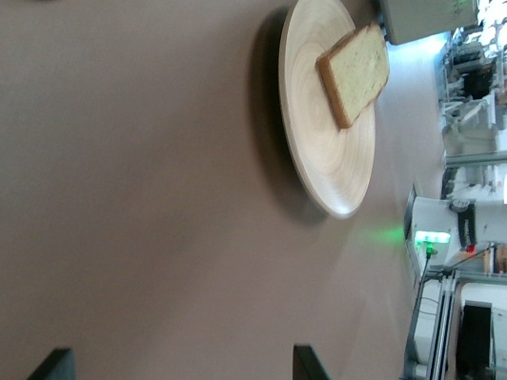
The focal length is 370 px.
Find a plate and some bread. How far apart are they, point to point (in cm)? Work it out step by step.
Plate: pixel (332, 156), depth: about 55.4 cm
Bread: pixel (353, 69), depth: about 54.7 cm
Offset across the image: about 13.4 cm
Depth offset = 55.4 - 54.7 = 0.7 cm
Total distance = sqrt(offset across the image^2 + depth offset^2) = sqrt(13.4^2 + 0.7^2) = 13.4 cm
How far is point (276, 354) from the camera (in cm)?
44.8
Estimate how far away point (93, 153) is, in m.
0.26
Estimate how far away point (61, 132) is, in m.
0.24
